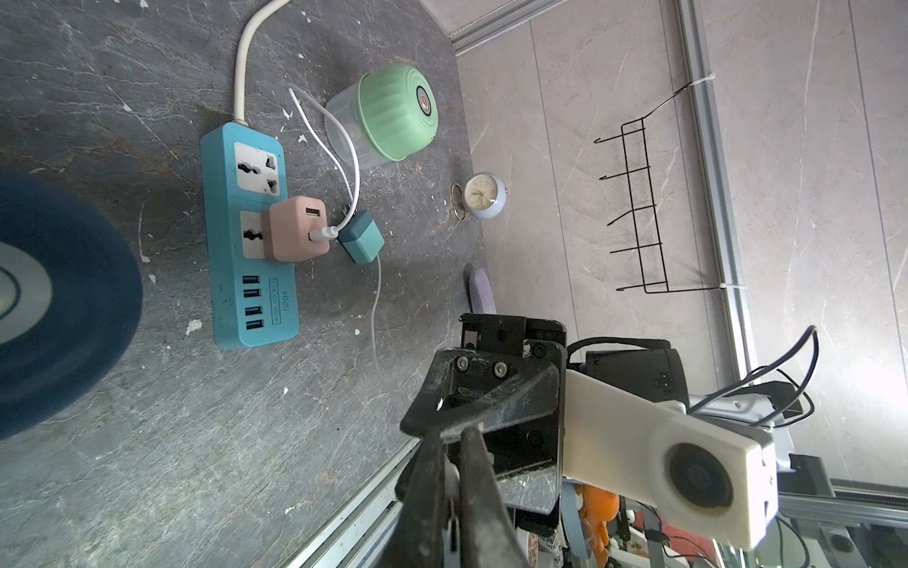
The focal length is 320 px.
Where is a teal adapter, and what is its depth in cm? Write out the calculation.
Location: (361, 237)
Edge pixels: (346, 249), (377, 227)
Apparent size = √((377 - 346)² + (249 - 227)²) = 38 px
Actual size ≈ 4.3 cm
Distance = focal length · actual size / apparent size = 320 · 4.3 / 38 = 36.2 cm
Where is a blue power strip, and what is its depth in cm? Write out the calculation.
Location: (244, 178)
Edge pixels: (238, 124), (258, 345)
Apparent size = √((258 - 238)² + (345 - 124)²) = 222 px
Actual size ≈ 15.6 cm
Distance = focal length · actual size / apparent size = 320 · 15.6 / 222 = 22.5 cm
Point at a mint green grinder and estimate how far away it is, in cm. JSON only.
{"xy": [386, 111], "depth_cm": 31.9}
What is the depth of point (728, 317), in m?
0.618
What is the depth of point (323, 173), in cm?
35.0
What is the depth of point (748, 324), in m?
0.601
